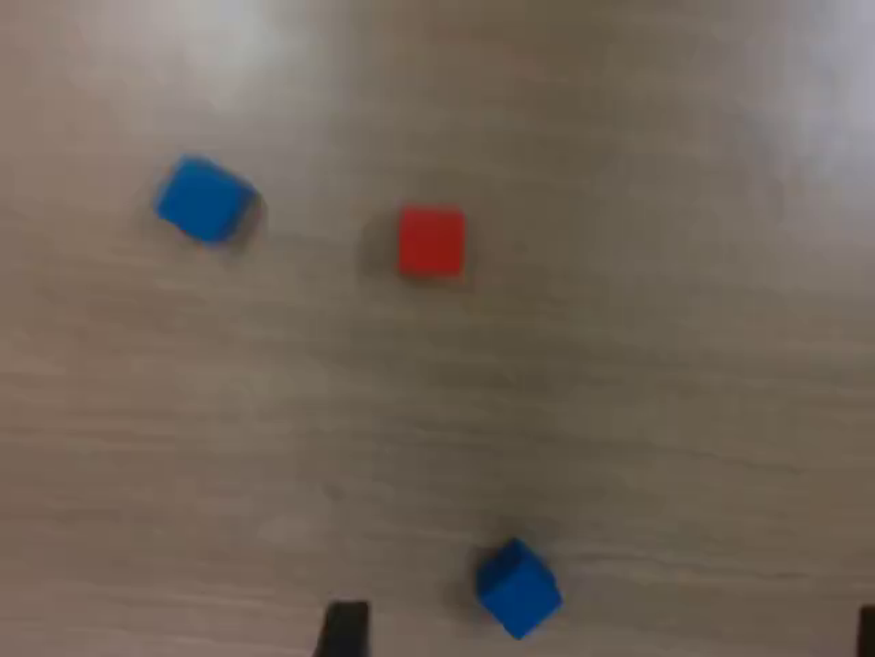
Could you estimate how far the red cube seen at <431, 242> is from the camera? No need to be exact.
It's about 13in away.
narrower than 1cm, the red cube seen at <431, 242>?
no
